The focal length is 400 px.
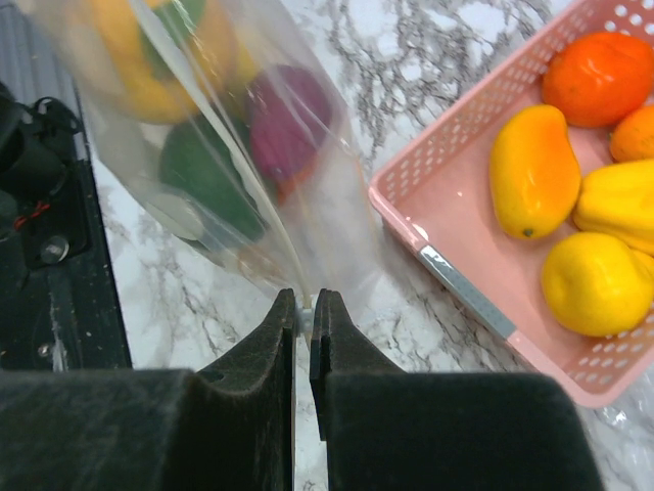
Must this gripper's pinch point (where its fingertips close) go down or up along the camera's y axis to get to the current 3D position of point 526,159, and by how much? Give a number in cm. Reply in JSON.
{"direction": "up", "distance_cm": 8.8}

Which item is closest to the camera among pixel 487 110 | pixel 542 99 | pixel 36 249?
pixel 487 110

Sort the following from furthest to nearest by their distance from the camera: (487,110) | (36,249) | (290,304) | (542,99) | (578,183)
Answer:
(36,249) > (542,99) > (487,110) > (578,183) > (290,304)

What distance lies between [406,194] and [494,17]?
0.231 metres

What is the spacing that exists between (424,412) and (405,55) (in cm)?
45.6

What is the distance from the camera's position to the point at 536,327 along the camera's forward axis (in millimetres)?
328

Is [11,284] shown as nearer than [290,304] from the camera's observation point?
No

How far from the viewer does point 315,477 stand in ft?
1.061

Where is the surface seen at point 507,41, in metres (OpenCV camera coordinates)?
(0.186, -0.214, 0.415)

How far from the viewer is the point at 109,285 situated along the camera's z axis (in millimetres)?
399

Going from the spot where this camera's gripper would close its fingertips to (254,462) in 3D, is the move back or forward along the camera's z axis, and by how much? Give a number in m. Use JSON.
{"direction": "back", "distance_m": 0.091}

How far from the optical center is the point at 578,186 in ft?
1.030

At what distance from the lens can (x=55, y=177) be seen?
0.420 m

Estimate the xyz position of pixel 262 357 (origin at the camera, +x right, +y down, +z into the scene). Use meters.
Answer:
(-0.014, 0.023, 0.085)

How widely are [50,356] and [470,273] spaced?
40.1 centimetres

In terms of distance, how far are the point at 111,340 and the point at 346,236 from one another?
0.801 feet

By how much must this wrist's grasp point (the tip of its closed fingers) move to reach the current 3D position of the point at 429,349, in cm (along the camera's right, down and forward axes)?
(9.2, 6.8, 19.0)

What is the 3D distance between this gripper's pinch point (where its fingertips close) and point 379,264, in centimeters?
22.3

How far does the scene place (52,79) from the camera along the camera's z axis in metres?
0.488

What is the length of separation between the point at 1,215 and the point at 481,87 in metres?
0.502

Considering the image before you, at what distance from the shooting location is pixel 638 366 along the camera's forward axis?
24.0cm

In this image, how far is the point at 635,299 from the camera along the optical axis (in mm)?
264

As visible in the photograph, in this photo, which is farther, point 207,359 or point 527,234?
point 207,359

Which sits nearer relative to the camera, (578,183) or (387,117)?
(578,183)

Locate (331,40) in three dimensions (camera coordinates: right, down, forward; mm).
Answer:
(3, -230, 446)

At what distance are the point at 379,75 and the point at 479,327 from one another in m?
0.274

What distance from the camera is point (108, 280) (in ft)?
1.313
